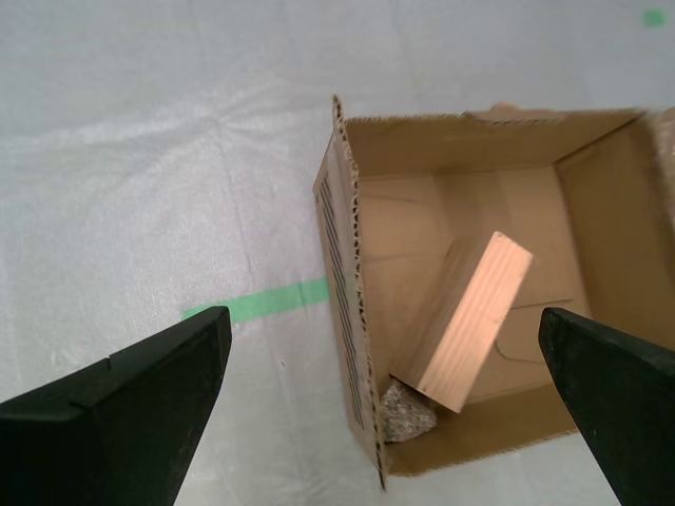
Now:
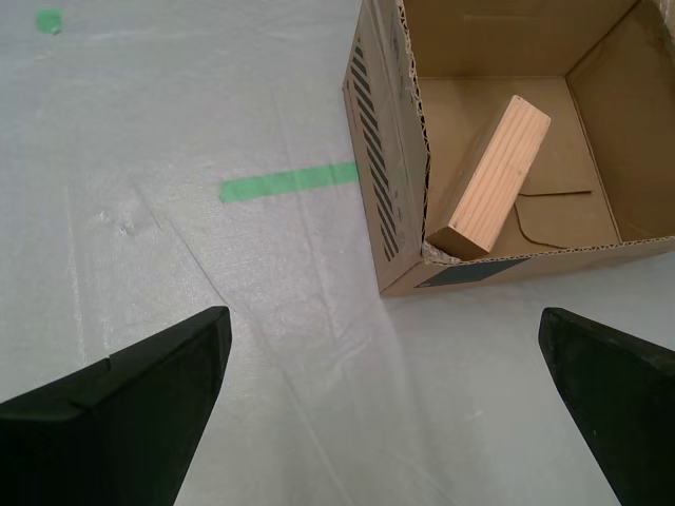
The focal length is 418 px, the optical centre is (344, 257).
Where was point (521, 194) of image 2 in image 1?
hidden
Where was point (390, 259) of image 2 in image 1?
[357, 422]
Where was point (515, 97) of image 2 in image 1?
[496, 233]
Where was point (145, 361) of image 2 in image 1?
on the gripper
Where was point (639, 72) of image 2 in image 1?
[630, 194]
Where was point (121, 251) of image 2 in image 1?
hidden
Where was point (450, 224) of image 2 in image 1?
[419, 387]
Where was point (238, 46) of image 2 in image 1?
[197, 142]
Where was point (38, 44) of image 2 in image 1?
out of view
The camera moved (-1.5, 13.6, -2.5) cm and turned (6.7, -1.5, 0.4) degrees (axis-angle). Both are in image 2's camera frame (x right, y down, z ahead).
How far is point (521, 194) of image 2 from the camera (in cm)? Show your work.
In image 1: hidden, so can't triangulate
Depth ≈ 36.0 cm
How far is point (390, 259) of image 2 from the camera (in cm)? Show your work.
In image 1: (357, 422)
Lens distortion: small
Corrected for the turn = (357, 422) rotated by (-6.7, 1.5, -0.4) degrees = (370, 482)
Disparity in y = 482 − 259 = 223 px
Pixels from centre = 482 − 257 = 225 px
Depth = (focal length × move down − pixels from centre × move ahead) ÷ disparity = (418 × 13.6 − 225 × (-2.5)) ÷ 223 = (5684.8 − (-562.5)) ÷ 223 = 6247.3 ÷ 223 = 28.0 cm
